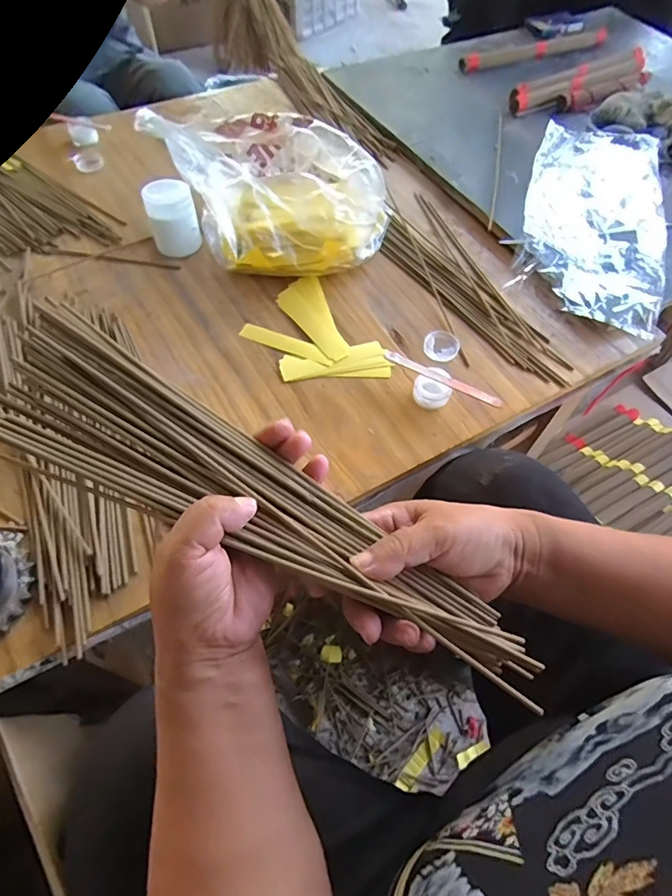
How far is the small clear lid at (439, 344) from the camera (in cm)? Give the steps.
Edge pixels: (422, 346), (460, 346)
Physical size ~ 4.1 cm
Size in pixels = 460 - 422 = 38 px
Focal length ~ 460 px
Distance from the camera = focal length * physical size / size in pixels = 460 * 4.1 / 38 = 49.6 cm
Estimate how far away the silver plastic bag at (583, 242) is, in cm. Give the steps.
Edge pixels: (592, 127), (592, 321)
Physical size ~ 25.0 cm
Size in pixels = 321 - 127 = 194 px
Distance from the camera = focal length * physical size / size in pixels = 460 * 25.0 / 194 = 59.3 cm
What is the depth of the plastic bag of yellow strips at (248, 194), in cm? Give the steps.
Edge pixels: (136, 113), (378, 250)
Physical size ~ 32.9 cm
Size in pixels = sqrt((378 - 136)**2 + (250 - 113)**2) = 278 px
Distance from the camera = focal length * physical size / size in pixels = 460 * 32.9 / 278 = 54.4 cm
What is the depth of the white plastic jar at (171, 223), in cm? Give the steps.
Edge pixels: (162, 179), (183, 258)
Physical size ~ 9.8 cm
Size in pixels = sqrt((183 - 162)**2 + (258 - 179)**2) = 82 px
Distance from the camera = focal length * physical size / size in pixels = 460 * 9.8 / 82 = 55.0 cm
